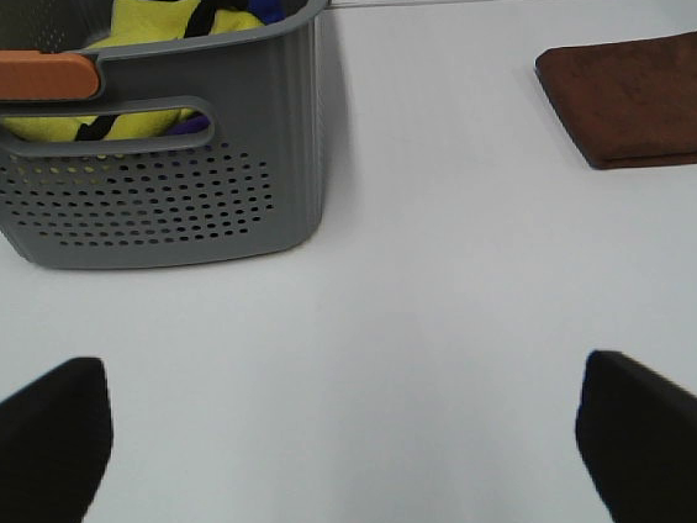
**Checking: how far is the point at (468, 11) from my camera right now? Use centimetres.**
Roughly 62.7 centimetres from the viewpoint.

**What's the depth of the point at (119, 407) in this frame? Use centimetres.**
Roughly 36.4 centimetres from the viewpoint.

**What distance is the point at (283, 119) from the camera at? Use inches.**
Roughly 13.2 inches.

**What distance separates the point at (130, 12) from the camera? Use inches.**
Roughly 20.2 inches.

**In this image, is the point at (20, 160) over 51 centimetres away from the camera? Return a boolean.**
False

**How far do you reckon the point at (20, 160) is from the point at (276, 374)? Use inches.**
Somewhere around 7.5 inches.

